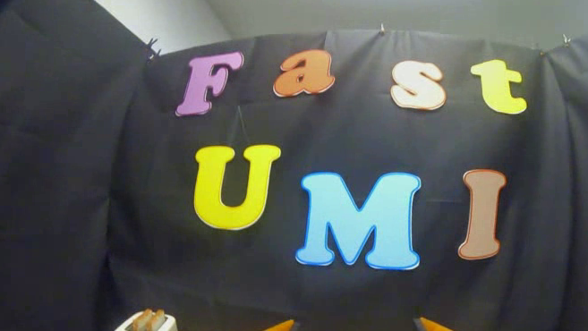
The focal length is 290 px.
<question>Pixel (189, 53) nearer to the lens than pixel (508, 274)? Answer yes or no.</question>
<answer>no</answer>
<question>Pixel (469, 126) nearer to the lens than pixel (158, 234)? Answer yes or no.</question>
<answer>yes</answer>
<question>What distance is there between pixel (158, 234) and pixel (248, 199)? (Unit: cm) A rough figure will do.</question>
<answer>37</answer>
<question>If I drew a straight line from pixel (508, 274) to pixel (311, 126), how long would it be? (Unit: cm) A rough figure will do.</question>
<answer>81</answer>
<question>Find the depth of pixel (311, 126). (Unit: cm) A rough figure will do.</question>
<answer>91</answer>
<question>How far apart are pixel (469, 126) and pixel (313, 95) in real space, point to point? (Unit: cm) A rough figure will do.</question>
<answer>51</answer>
